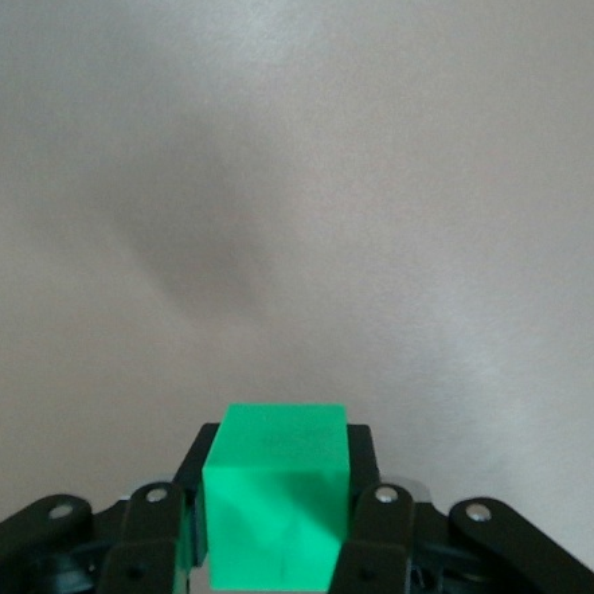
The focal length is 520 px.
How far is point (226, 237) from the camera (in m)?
0.234
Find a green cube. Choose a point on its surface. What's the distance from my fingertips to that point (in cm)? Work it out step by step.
Where the fingertips would meet: pixel (285, 476), depth ≈ 16.4 cm
Green cube: pixel (281, 503), depth ≈ 12.6 cm
Ahead = object depth - fingertip depth = 12.6 - 16.4 = -3.8 cm
Right of the fingertips ≈ 0.1 cm
Down from the fingertips ≈ -0.8 cm
Total distance = sqrt(ahead^2 + right^2 + down^2) = sqrt((-3.8)^2 + 0.1^2 + (-0.8)^2) = 3.9 cm
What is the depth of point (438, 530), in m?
0.111
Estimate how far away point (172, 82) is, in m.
0.219
